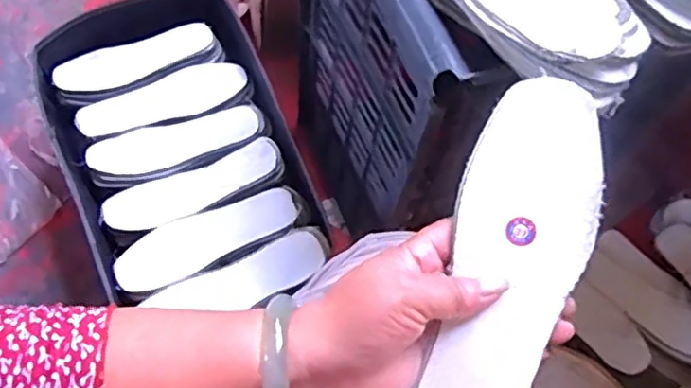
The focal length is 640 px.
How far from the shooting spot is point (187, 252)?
72.6cm

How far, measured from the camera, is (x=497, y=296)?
0.348m

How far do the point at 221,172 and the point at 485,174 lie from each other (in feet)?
1.622

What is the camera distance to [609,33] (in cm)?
47.0

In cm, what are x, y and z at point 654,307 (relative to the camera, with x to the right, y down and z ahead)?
(40.5, 15.2, 90.9)

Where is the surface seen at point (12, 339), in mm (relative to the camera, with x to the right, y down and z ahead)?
(-174, 76, 316)

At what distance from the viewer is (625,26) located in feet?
1.597

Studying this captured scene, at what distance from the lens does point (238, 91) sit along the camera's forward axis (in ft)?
2.851

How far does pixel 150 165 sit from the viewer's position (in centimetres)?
80.2

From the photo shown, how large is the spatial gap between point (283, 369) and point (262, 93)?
1.894 ft

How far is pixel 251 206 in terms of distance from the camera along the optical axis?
761 mm

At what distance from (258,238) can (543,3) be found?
40.3cm

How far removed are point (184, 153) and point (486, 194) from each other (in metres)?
0.537

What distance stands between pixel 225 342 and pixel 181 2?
2.177 feet

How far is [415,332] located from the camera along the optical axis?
12.84 inches

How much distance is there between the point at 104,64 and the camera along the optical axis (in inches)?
34.26

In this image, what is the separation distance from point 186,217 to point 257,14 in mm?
419

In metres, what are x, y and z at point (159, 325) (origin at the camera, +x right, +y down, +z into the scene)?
(-0.100, 0.070, 0.333)
